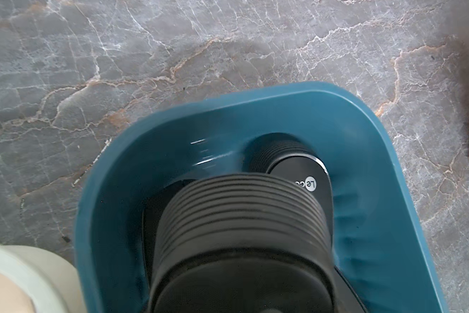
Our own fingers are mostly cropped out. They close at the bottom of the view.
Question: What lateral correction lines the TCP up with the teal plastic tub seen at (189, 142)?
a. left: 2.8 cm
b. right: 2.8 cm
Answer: a

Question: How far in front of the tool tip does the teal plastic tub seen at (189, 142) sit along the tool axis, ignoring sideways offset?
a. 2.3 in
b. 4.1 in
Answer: a

